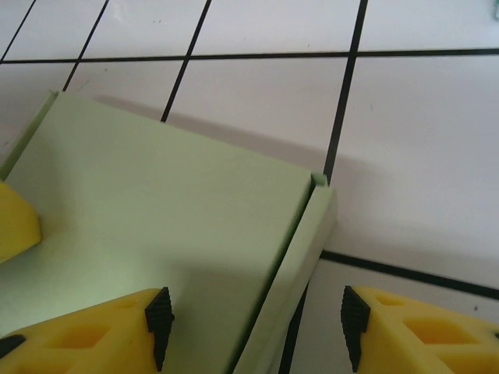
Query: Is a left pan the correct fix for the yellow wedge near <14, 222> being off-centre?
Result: yes
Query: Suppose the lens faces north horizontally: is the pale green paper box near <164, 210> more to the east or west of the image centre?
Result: west
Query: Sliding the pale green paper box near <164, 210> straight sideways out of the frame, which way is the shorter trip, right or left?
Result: left
